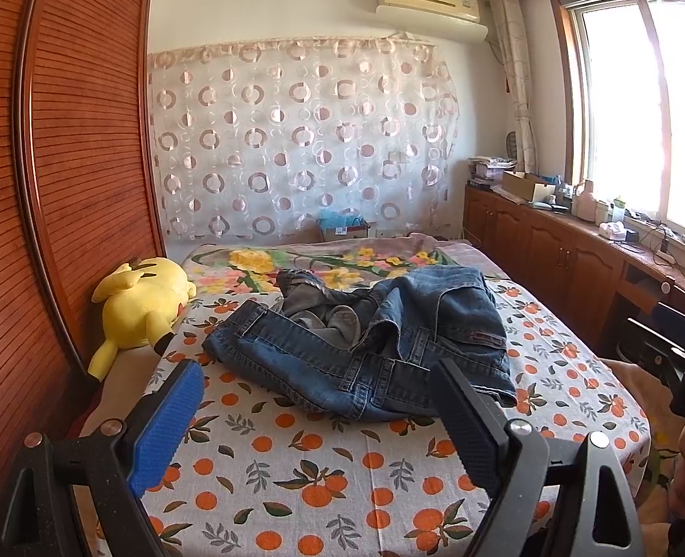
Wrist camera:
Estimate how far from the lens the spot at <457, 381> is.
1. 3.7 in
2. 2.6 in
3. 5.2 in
1
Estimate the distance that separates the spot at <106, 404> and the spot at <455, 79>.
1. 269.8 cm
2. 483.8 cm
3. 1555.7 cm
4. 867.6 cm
1
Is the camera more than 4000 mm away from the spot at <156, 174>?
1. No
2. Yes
1
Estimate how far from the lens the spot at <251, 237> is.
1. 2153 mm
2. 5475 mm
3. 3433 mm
1
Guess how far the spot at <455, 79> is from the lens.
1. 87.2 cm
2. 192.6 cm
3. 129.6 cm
2
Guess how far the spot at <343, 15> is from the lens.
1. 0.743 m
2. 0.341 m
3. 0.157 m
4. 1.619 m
4
